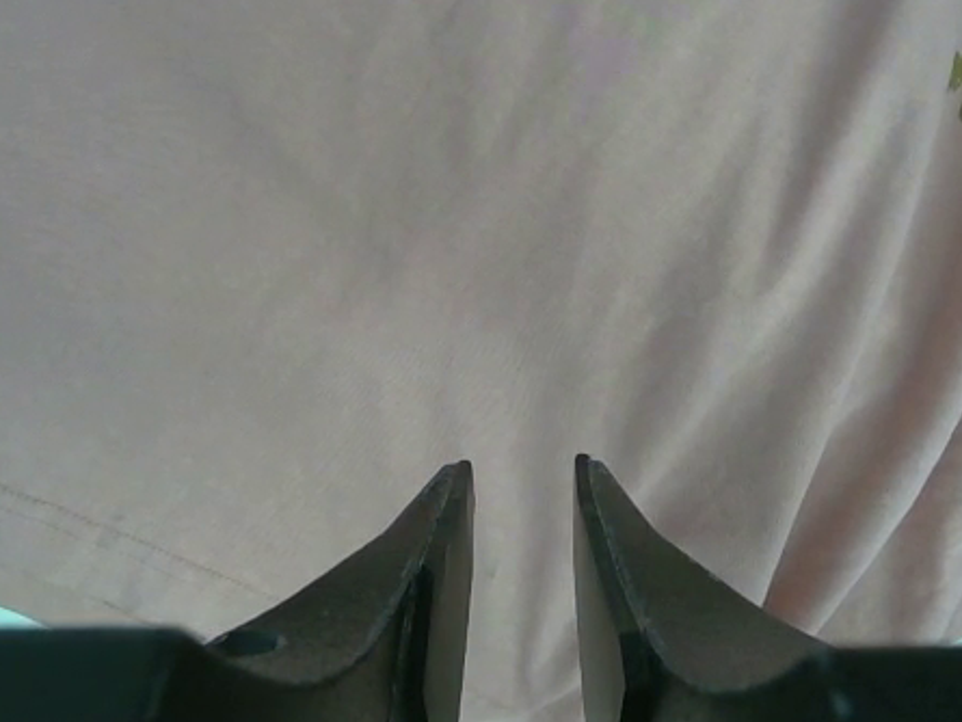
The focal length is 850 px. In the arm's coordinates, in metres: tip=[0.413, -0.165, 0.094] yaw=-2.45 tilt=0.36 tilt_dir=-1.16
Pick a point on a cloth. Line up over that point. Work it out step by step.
Cloth: at (269, 184)
Spot straight below the gripper: (488, 283)
Offset right in the picture ~ -0.050 m
Offset up in the picture ~ 0.029 m
Picture right, in the arm's axes = (cos(yaw), sin(yaw)) = (cos(-2.45), sin(-2.45)) = (-0.770, -0.638)
Picture up, in the arm's axes = (-sin(yaw), cos(yaw)) = (0.638, -0.770)
Move = offset right * picture right + offset up * picture up = -0.050 * (-0.770, -0.638) + 0.029 * (0.638, -0.770) = (0.057, 0.010) m
Target = tip + move = (0.413, -0.165) + (0.057, 0.010) = (0.470, -0.155) m
Length of the move = sqrt(0.057**2 + 0.010**2) = 0.058 m
Already lined up (within 0.02 m)? 0.058 >= 0.02, so no
